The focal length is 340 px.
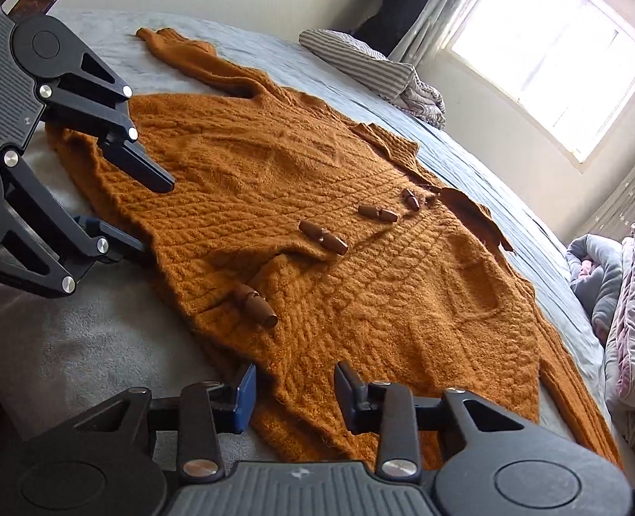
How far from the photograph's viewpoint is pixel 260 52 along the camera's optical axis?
33.52 inches

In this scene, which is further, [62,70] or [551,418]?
[551,418]

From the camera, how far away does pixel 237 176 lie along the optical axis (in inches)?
10.32

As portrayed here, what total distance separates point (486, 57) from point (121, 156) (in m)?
2.838

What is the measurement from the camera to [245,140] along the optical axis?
0.308 metres

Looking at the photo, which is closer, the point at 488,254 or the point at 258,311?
the point at 258,311

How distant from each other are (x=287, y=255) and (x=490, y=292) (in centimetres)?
23.5

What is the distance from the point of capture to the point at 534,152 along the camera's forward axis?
204.4 cm

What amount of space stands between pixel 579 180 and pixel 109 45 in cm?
270.4

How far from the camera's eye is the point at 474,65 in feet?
6.911

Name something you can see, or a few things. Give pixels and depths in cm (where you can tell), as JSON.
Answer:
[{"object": "striped pillow", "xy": [358, 61], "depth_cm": 114.6}, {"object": "bright window", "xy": [551, 56]}]

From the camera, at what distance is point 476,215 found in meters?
0.491

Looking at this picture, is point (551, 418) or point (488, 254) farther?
point (488, 254)

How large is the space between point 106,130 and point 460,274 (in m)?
0.339

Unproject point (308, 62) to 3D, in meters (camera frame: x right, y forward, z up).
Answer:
(-0.025, 1.052, 0.688)

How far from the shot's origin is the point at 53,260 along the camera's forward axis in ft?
0.342

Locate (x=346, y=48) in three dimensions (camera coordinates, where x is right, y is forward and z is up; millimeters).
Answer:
(124, 1182, 847)

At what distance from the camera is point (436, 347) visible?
0.220 m
